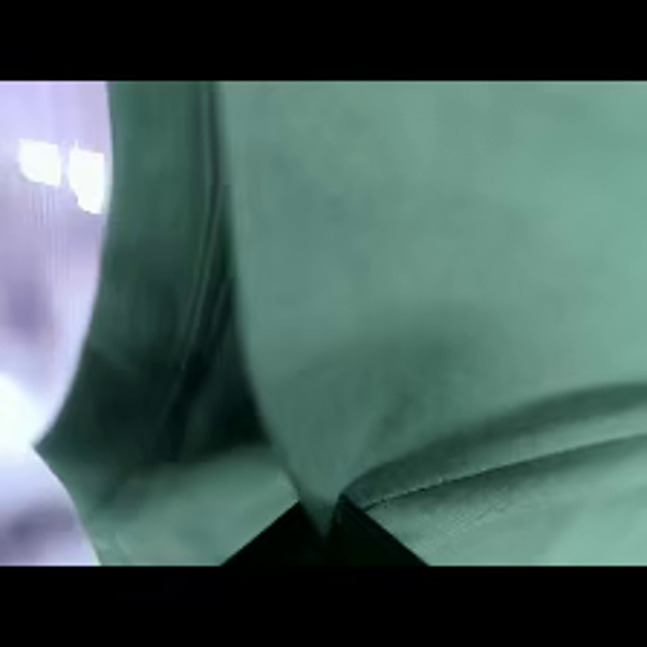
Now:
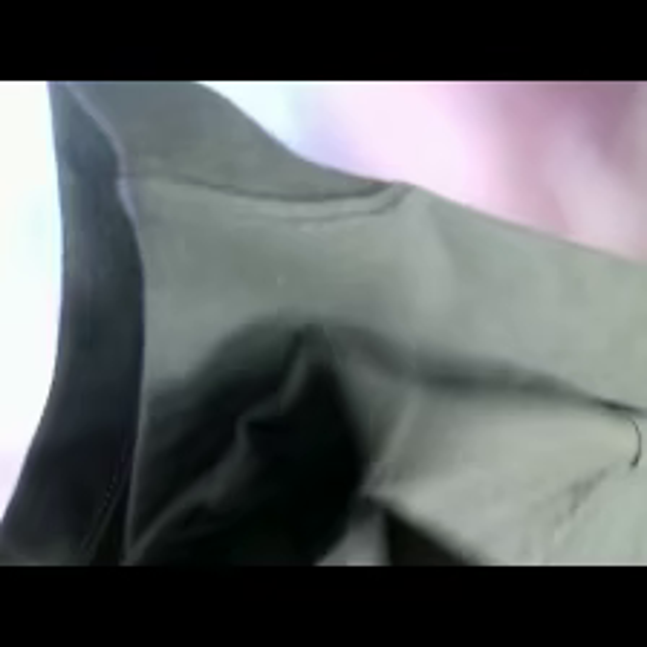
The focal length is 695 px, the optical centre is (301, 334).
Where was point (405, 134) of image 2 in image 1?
out of view
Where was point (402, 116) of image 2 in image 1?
out of view
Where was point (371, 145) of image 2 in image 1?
out of view
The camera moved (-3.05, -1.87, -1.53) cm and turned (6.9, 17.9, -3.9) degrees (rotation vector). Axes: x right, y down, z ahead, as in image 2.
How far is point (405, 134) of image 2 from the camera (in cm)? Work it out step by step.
Same point in image 1: out of view, so can't triangulate
Estimated depth ~ 22.2 cm
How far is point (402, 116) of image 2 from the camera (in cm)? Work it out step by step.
Same point in image 1: out of view, so can't triangulate
Estimated depth ~ 21.9 cm
